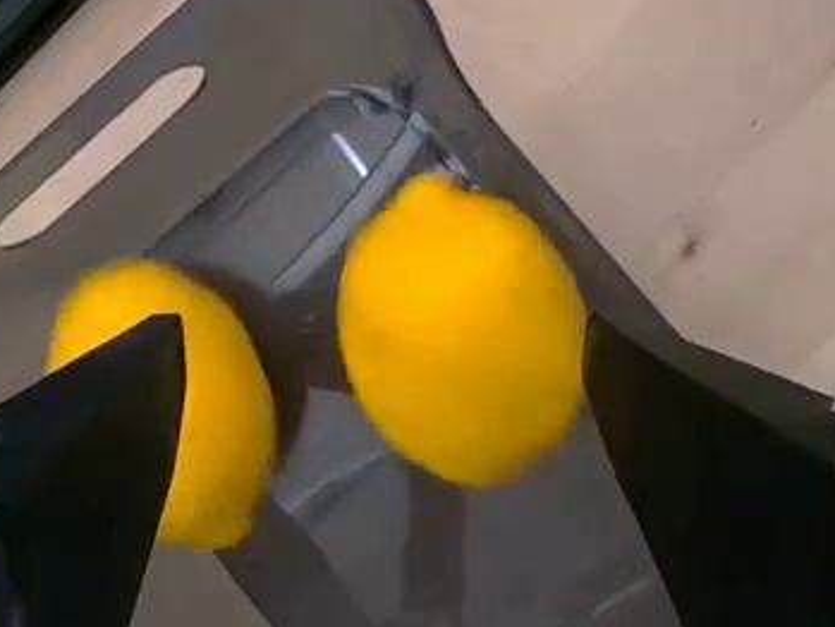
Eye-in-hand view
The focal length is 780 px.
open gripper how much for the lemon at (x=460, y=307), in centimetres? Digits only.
5.9
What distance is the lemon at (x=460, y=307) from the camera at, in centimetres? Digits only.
15.1
